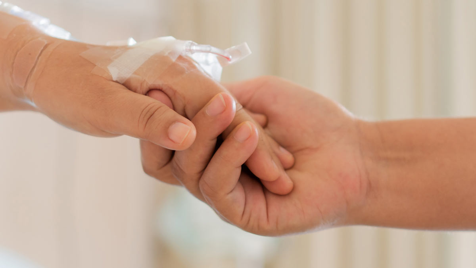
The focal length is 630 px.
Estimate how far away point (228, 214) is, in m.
0.373
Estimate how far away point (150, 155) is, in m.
0.385
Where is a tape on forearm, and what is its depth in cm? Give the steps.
Location: (27, 61)
Endpoints: (15, 84), (39, 38)
Size in pixels = sqrt((39 - 15)^2 + (84 - 38)^2) = 52 px
Actual size: about 3.0 cm
Distance from the camera = focal length * actual size / size in pixels = 630 * 3.0 / 52 = 36.3 cm
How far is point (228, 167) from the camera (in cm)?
35.6
